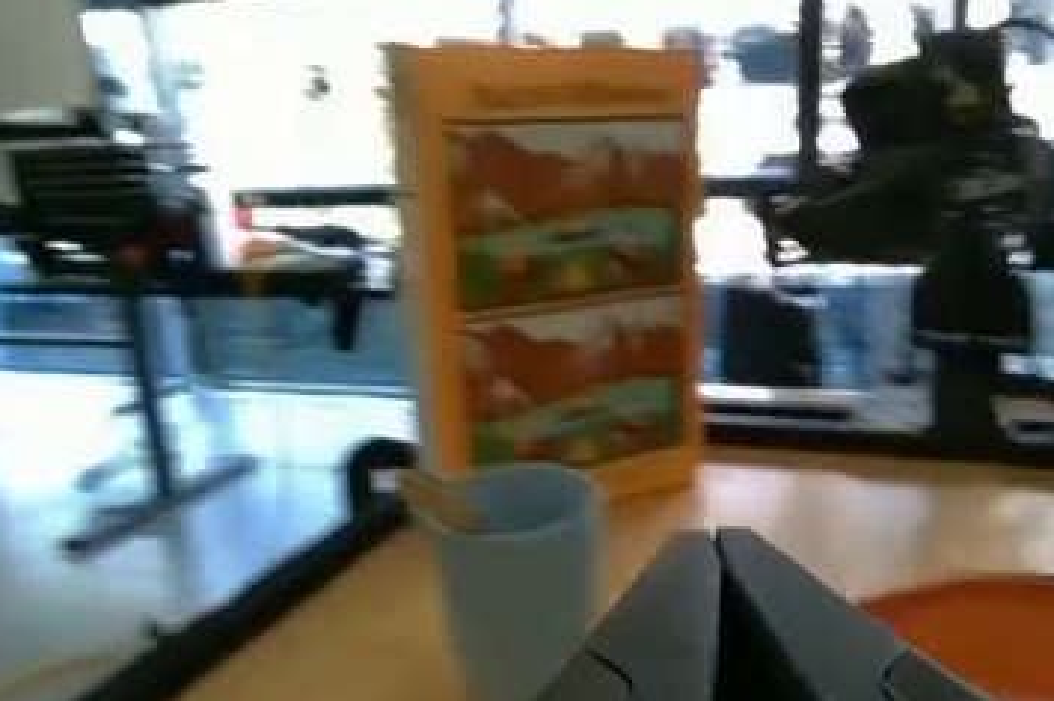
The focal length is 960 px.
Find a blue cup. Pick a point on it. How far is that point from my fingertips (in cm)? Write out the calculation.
Where the fingertips would meet: at (706, 563), depth: about 11.0 cm
Blue cup: at (521, 565), depth: about 39.2 cm
Forward = object depth - fingertip depth = 39.2 - 11.0 = 28.2 cm
Right of the fingertips: about -4.9 cm
Down from the fingertips: about 5.0 cm
Straight-line distance = sqrt(forward^2 + right^2 + down^2) = sqrt(28.2^2 + (-4.9)^2 + 5.0^2) = 29.1 cm
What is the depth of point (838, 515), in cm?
65.0
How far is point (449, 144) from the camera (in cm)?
56.5
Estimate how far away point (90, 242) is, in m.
2.353
